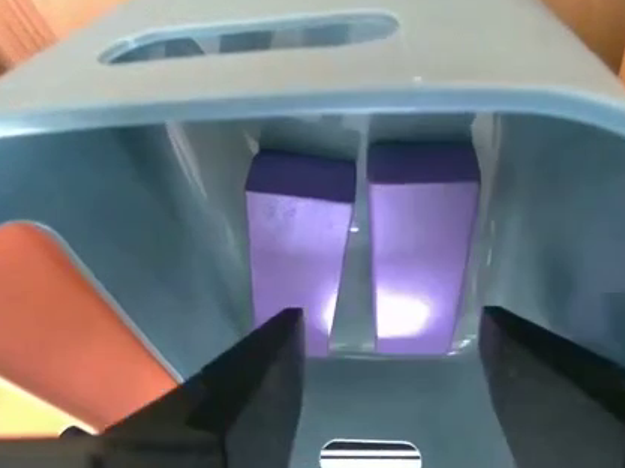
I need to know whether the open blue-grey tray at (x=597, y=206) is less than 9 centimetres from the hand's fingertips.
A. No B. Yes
B
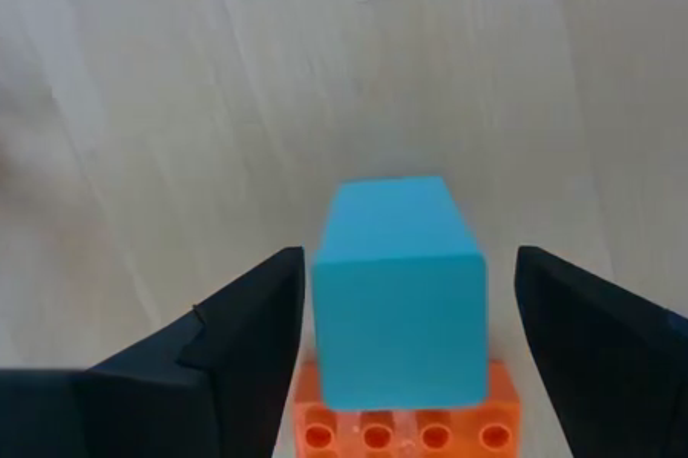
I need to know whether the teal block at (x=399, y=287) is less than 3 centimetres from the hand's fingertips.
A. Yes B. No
A
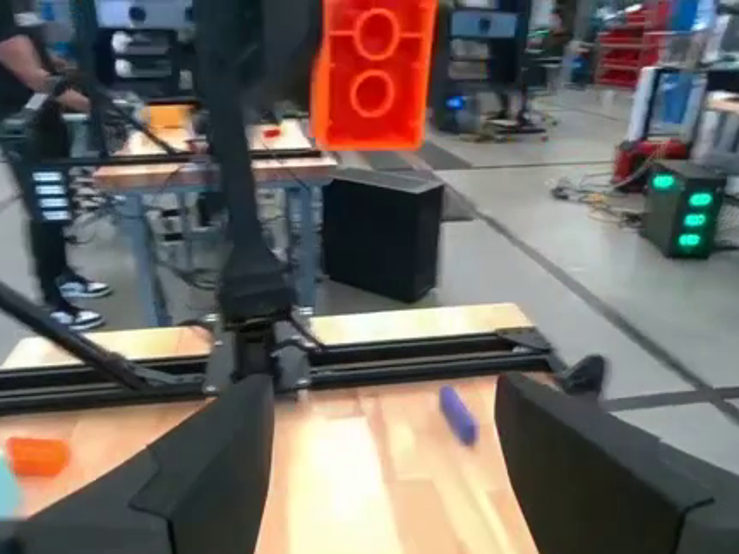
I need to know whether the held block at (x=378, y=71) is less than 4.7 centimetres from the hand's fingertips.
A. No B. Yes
A
